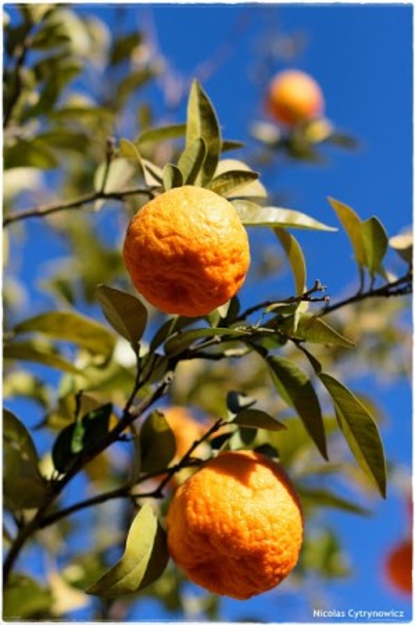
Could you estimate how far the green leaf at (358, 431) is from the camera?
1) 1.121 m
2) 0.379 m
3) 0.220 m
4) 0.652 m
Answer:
4)
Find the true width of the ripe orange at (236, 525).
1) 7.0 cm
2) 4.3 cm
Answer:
1)
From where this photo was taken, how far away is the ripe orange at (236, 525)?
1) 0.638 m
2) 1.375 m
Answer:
1)
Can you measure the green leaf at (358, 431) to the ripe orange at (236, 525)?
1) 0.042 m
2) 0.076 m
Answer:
2)
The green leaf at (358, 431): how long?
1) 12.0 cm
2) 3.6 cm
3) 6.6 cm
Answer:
3)
